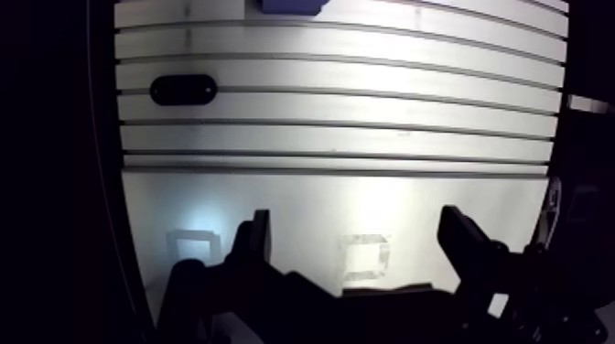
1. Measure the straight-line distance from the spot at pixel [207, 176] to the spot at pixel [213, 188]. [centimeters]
2.2 centimeters.
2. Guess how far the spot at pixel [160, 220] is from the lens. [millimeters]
565 millimeters.
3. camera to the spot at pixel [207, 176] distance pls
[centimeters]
54.0 centimeters.
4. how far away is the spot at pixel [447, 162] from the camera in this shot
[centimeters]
56.1 centimeters.
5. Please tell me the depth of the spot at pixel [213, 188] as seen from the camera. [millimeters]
548 millimeters.
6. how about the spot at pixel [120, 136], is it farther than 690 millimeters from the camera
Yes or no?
No.
